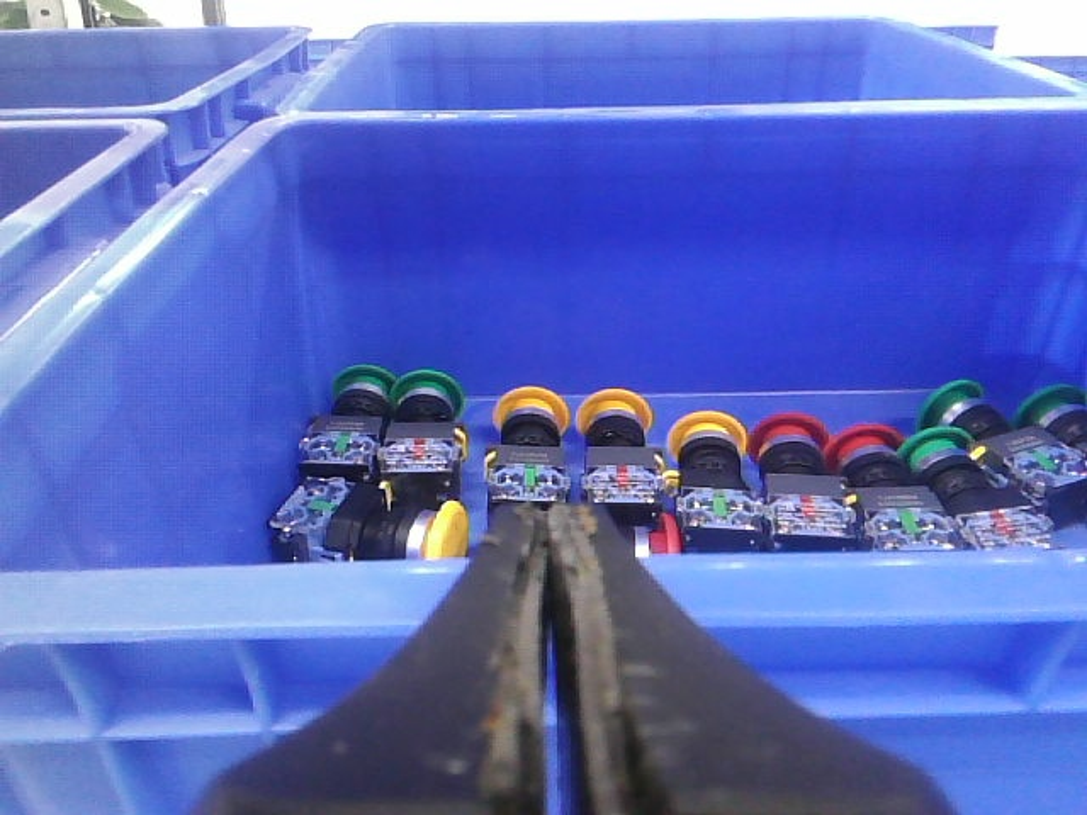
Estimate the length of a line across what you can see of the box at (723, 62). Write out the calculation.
Real size: about 41.3 cm
Edges: (317, 68), (1000, 59)
Size in pixels = sqrt((1000 - 317)^2 + (68 - 59)^2) = 683 px
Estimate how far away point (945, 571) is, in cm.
15.1
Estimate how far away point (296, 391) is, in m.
0.399
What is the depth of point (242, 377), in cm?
33.3
